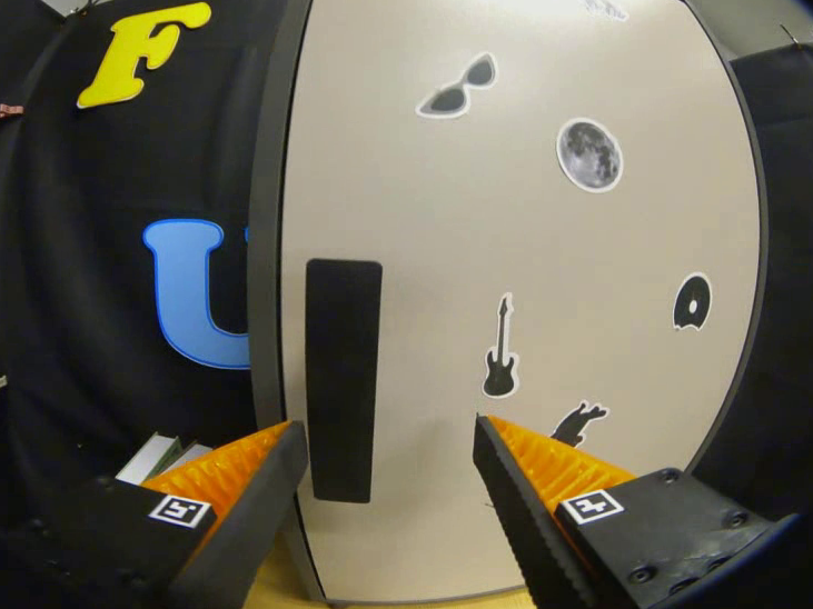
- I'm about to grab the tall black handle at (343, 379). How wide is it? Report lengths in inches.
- 1.4 in
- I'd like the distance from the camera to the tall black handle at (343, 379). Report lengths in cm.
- 16.9 cm
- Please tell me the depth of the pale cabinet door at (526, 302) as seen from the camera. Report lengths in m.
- 0.174 m
